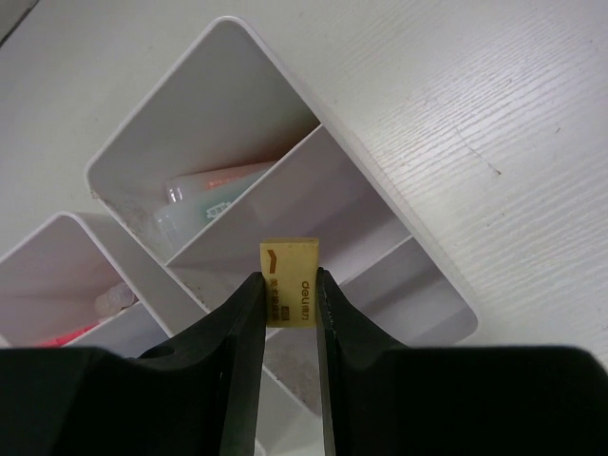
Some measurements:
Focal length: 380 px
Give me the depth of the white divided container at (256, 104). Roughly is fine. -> I'd say 7 in.
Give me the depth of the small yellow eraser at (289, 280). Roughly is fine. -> I'd say 5 in.
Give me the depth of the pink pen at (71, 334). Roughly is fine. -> I'd say 8 in.
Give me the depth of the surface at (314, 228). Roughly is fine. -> I'd say 10 in.
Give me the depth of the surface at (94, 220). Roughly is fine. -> I'd say 7 in.
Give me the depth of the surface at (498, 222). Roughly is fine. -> I'd say 8 in.
